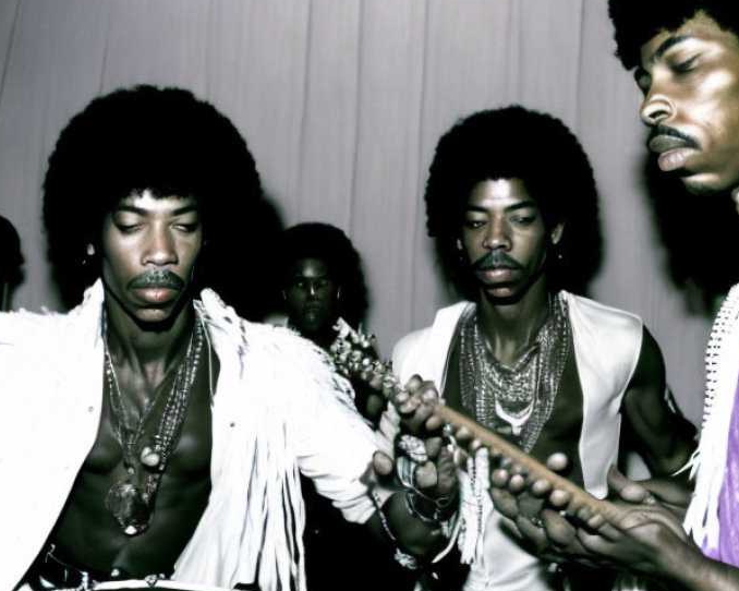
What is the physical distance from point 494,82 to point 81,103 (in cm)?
224

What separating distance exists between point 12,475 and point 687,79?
207 centimetres

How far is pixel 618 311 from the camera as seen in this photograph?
3.54m

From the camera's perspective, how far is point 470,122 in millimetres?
4242

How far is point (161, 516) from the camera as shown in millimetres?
2922

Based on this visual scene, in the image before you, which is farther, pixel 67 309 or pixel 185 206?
pixel 67 309

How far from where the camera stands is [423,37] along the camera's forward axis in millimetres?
5182

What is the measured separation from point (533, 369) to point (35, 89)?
348cm

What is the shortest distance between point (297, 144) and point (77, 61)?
1.30 metres

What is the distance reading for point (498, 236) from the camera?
11.4 feet

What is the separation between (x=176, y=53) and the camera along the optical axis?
543cm

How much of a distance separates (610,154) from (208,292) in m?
2.64

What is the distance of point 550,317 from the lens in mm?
3551

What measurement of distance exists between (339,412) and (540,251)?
1.04 m

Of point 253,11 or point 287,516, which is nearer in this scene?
point 287,516

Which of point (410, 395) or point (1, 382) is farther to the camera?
point (1, 382)

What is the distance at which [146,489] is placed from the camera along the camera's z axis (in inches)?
115

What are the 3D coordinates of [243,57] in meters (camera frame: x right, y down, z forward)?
(-0.68, -1.28, 5.37)

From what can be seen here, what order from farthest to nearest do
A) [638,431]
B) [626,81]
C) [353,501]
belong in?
[626,81]
[638,431]
[353,501]

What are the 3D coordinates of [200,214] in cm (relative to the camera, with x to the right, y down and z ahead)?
(-51, -25, 301)

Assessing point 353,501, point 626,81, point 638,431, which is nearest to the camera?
point 353,501

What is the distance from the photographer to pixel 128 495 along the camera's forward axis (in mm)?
2898

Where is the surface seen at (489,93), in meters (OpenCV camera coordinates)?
(0.63, -1.05, 5.10)
